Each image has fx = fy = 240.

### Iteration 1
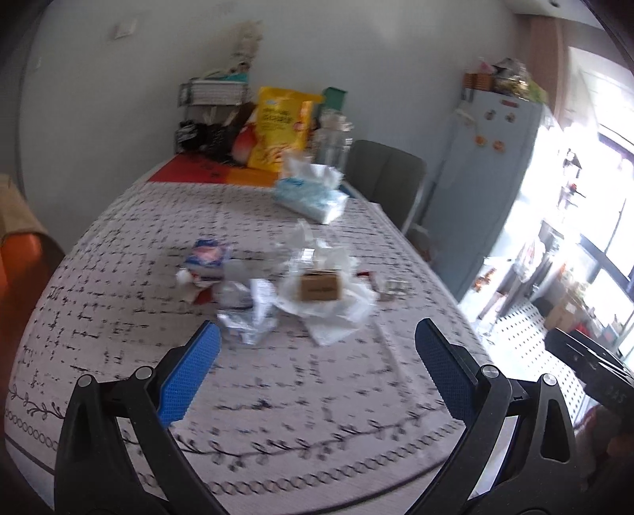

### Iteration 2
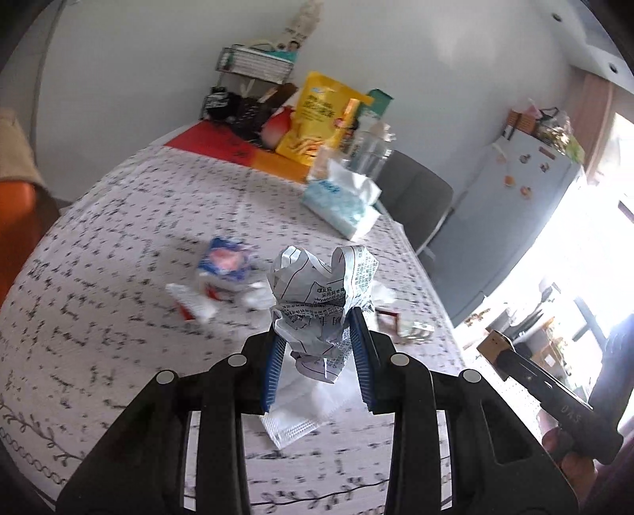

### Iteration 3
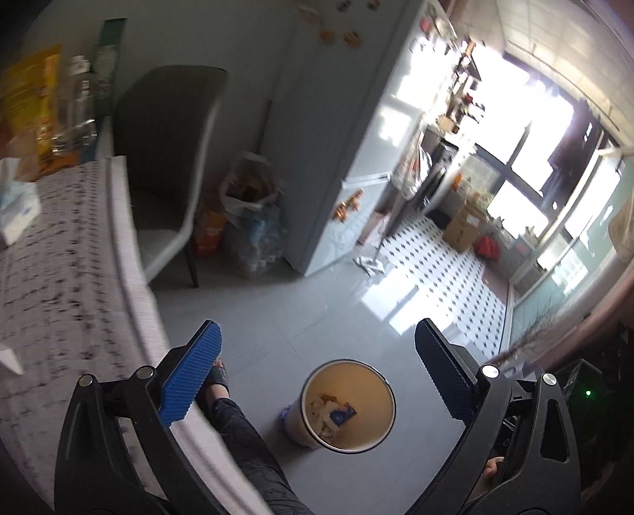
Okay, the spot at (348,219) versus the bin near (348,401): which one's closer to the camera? the bin near (348,401)
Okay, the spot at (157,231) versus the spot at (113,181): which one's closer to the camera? the spot at (113,181)
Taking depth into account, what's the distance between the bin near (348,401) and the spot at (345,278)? 82.5 cm
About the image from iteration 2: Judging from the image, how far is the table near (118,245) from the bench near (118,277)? 5.1 cm
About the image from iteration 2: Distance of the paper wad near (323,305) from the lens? 10.8 cm
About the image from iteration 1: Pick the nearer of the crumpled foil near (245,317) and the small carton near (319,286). the crumpled foil
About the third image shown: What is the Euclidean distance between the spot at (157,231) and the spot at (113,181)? 36.1 cm
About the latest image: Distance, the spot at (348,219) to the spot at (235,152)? 65.3 cm
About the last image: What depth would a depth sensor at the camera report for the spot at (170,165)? 62.2 cm
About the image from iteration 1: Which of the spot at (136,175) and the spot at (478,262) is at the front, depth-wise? the spot at (136,175)
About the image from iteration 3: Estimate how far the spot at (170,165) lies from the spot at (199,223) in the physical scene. 46.9 cm
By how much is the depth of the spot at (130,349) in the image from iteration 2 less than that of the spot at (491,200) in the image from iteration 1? 81.4 cm
